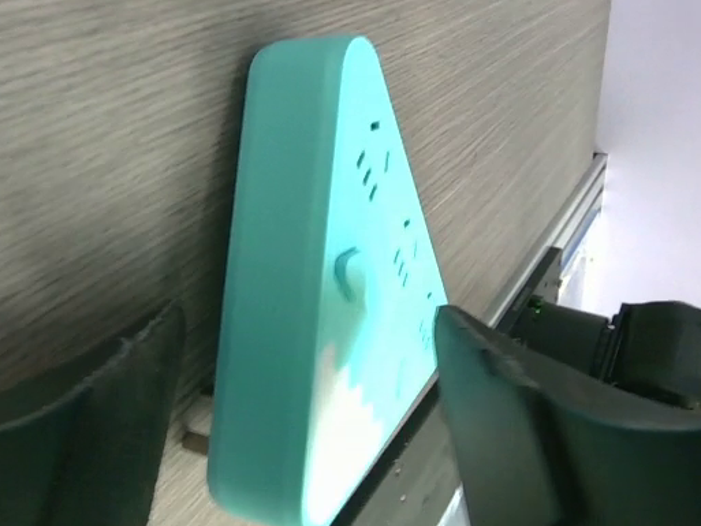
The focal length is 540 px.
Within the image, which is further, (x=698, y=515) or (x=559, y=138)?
(x=559, y=138)

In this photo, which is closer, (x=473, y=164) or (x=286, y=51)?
(x=286, y=51)

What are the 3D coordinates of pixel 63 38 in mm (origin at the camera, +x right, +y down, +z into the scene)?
(-61, -48, 109)

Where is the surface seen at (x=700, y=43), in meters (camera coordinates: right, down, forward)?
(0.345, -0.217, 0.535)

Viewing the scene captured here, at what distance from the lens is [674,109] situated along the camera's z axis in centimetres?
58.1

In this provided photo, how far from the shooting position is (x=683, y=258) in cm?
65.8

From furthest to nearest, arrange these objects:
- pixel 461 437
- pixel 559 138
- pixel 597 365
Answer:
pixel 559 138 > pixel 597 365 > pixel 461 437

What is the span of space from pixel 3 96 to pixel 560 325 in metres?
0.41

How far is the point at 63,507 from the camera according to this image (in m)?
0.07

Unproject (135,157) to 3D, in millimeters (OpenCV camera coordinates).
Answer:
(-53, -26, 130)

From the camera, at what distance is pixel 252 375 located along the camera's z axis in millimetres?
139

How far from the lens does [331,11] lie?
17.9 centimetres

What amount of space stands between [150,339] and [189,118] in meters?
0.06

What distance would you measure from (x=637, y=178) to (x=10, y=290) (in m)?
0.68

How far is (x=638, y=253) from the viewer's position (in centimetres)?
68.8

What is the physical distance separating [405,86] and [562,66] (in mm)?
252

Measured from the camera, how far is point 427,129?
0.26 m

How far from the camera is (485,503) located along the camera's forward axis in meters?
0.11

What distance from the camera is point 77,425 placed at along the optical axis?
8.0 centimetres

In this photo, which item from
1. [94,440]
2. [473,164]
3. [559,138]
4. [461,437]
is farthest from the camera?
[559,138]

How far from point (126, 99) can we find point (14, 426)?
0.08 m

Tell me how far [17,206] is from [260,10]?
0.09 meters

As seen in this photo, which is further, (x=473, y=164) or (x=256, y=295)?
(x=473, y=164)
